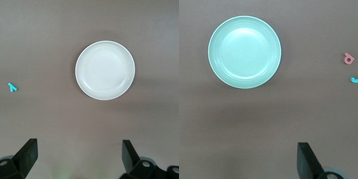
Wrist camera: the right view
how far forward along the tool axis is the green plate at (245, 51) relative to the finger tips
Close to 0.433 metres.
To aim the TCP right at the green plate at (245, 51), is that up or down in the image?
Looks like up.
